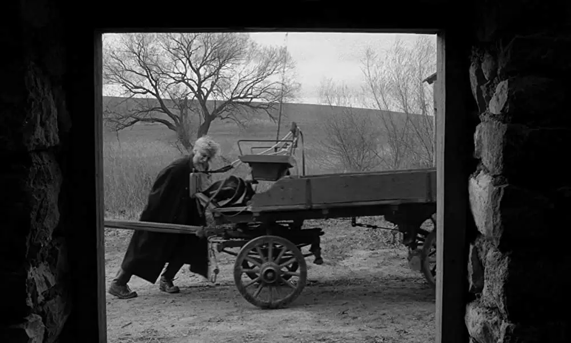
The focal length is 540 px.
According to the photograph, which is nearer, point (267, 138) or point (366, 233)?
point (267, 138)

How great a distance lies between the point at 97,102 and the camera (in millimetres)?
1599

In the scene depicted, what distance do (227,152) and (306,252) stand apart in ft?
5.85

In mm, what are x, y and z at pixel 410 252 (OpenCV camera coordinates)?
(1129, 728, 4844)

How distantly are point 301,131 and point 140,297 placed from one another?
2196 mm

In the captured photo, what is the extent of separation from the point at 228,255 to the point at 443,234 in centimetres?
541

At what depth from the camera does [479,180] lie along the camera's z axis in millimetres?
1467

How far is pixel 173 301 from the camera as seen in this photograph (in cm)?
497

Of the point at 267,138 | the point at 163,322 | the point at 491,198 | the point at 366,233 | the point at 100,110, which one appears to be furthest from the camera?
the point at 366,233

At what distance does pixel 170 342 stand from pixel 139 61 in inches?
117

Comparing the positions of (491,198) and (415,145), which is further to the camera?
(415,145)

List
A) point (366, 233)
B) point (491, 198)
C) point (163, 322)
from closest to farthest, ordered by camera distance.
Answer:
point (491, 198) < point (163, 322) < point (366, 233)

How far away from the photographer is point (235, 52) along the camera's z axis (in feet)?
18.4

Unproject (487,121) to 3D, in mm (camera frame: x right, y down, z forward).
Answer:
(543, -134, 1441)

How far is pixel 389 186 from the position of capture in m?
4.46

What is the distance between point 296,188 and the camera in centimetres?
448

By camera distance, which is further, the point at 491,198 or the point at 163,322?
the point at 163,322

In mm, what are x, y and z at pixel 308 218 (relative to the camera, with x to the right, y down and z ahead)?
(199, 400, 4625)

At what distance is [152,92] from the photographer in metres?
5.52

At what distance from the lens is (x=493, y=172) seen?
4.52 ft

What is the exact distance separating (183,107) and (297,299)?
2245 mm

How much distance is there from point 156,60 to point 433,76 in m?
2.81

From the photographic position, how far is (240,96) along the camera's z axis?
5.47 m
